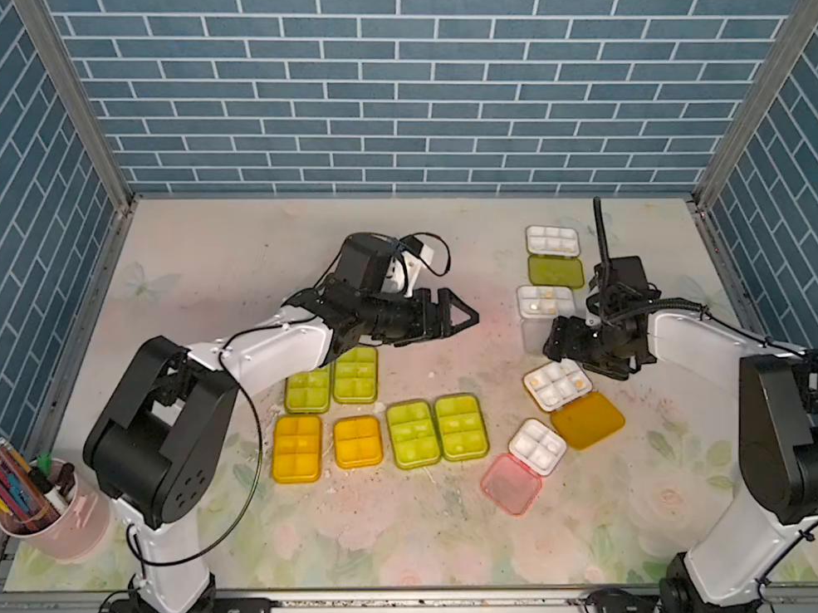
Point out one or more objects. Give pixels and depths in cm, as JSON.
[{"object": "small orange pillbox front", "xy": [358, 443], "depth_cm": 90.0}, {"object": "orange pillbox", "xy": [297, 440], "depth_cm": 90.2}, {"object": "green pillbox", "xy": [460, 419], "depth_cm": 92.1}, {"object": "orange pillbox", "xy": [586, 422], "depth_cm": 93.4}, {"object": "green pillbox", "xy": [416, 438], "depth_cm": 89.8}, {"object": "green pillbox", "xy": [355, 367], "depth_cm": 97.3}]
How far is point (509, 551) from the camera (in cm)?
81.9
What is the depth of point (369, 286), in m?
0.75
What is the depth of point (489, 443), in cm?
90.0
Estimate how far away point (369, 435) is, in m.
0.91
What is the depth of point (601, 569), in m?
0.81
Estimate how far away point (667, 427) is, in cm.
93.5
